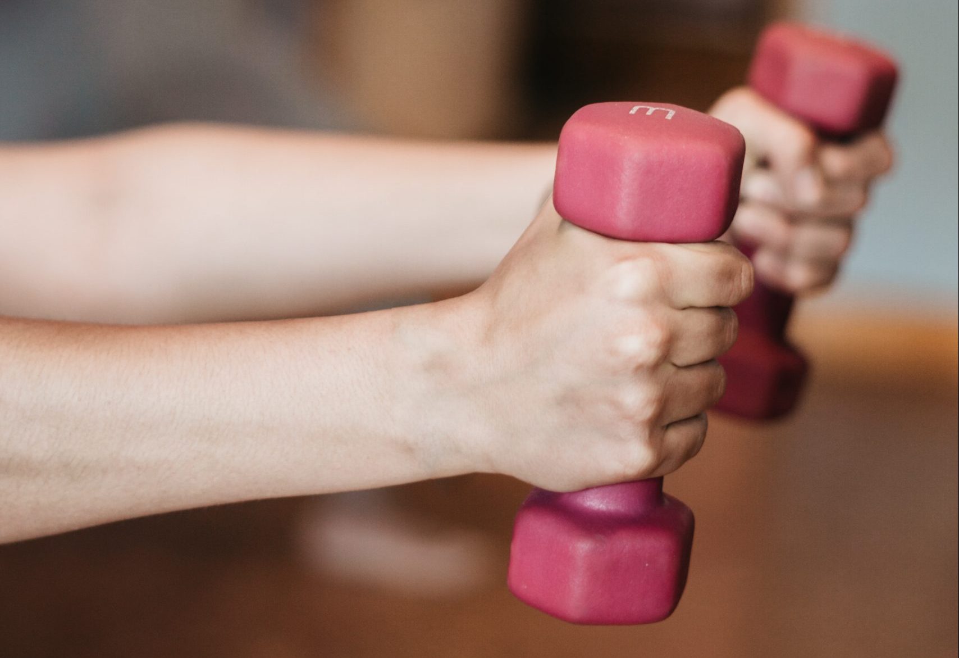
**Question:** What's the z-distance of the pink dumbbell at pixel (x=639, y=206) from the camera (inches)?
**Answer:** It's about 19.5in away.

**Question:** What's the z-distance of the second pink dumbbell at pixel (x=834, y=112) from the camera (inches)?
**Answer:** It's about 27.6in away.

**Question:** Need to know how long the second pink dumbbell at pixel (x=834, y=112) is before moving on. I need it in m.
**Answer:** My estimate is 0.174m.

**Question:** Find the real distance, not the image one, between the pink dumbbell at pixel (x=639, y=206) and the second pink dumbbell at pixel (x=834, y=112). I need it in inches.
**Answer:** They're about 9.4in apart.

